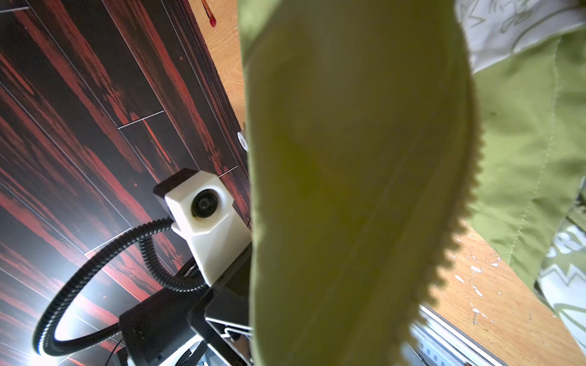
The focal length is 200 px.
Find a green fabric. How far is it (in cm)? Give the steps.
Pixel: (532, 88)
Edges: (525, 283), (532, 48)
Span in the image = √((532 − 525)² + (283 − 48)²) = 235 px
Physical span ≈ 13.2 cm
Depth = focal length × physical span / span in the image = 200 × 13.2 / 235 = 11.2 cm
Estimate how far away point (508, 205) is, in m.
0.14
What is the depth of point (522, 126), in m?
0.12
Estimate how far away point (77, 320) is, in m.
0.56
